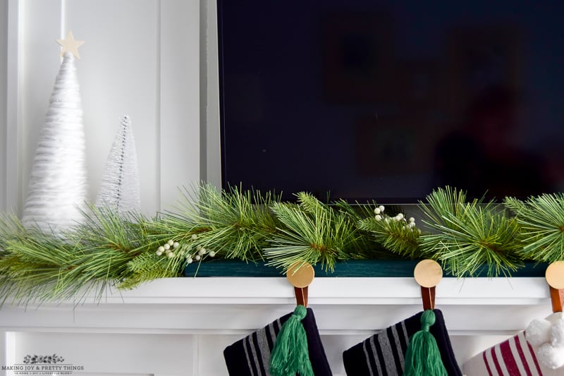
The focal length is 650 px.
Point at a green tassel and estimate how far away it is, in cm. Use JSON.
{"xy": [424, 351], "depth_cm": 123.1}
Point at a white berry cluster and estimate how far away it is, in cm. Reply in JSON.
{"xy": [395, 218], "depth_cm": 131.3}
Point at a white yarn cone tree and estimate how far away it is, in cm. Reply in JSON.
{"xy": [60, 156], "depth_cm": 142.5}
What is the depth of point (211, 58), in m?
1.626
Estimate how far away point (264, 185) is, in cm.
147.6
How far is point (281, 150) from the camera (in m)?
1.475
